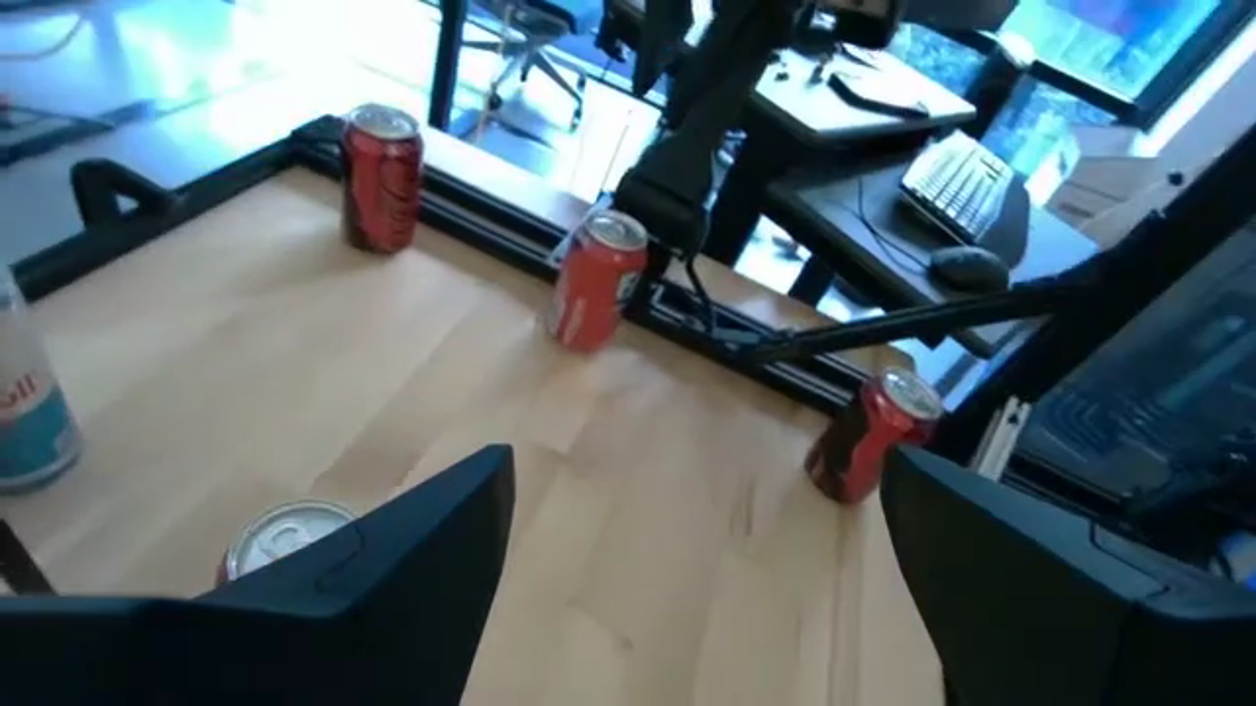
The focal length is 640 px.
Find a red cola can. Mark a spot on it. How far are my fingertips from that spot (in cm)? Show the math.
Where the fingertips would meet: pixel (692, 470), depth ≈ 11.0 cm
Red cola can: pixel (891, 418), depth ≈ 49.8 cm
Ahead = object depth − fingertip depth = 49.8 − 11.0 = 38.8 cm
Right of the fingertips ≈ 19.3 cm
Down from the fingertips ≈ 2.7 cm
Total distance = √(ahead² + right² + down²) = √(38.8² + 19.3² + 2.7²) = 43.4 cm
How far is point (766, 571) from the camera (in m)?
0.494
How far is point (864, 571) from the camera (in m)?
0.527
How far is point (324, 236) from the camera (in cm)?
58.8
